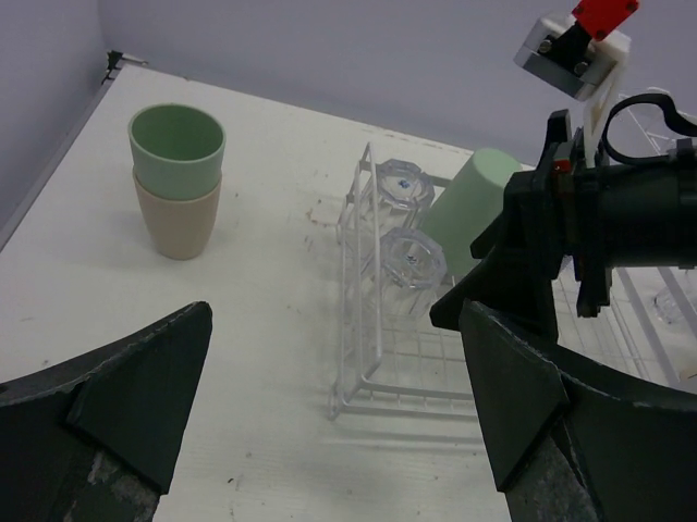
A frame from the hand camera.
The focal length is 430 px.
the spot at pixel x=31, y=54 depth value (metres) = 0.47
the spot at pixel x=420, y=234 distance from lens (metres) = 0.39
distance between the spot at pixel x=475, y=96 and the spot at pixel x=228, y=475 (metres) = 0.65
